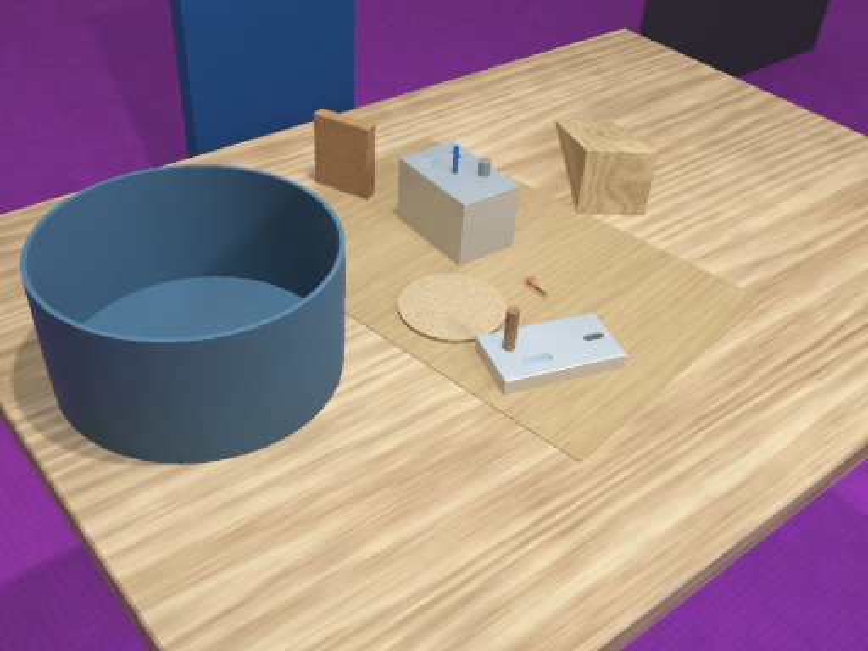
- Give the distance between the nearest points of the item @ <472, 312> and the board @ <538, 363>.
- 0.9cm.
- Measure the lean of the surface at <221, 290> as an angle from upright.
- 90°.
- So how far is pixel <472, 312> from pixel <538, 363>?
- 8.3cm.
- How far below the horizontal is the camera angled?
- 38°.
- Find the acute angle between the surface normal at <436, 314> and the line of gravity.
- 0°.
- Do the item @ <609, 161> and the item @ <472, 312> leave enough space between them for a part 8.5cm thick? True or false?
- True.
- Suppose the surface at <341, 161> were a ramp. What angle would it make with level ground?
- 90°.
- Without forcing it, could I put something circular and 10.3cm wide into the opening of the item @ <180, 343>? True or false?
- True.
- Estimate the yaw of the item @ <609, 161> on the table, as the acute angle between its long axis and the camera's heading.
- 3°.
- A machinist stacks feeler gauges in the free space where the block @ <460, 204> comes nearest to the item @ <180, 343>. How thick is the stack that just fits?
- 13.7cm.
